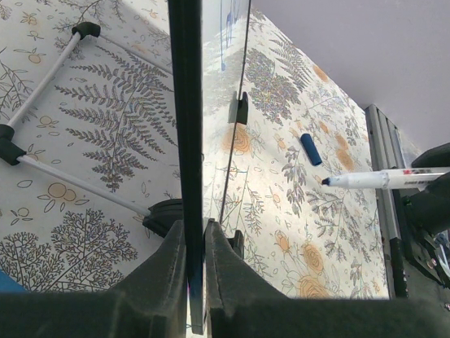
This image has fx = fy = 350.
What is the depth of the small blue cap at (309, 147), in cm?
45.0
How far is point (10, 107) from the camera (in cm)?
21.7
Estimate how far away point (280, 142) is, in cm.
40.7
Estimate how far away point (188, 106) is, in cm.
7.9
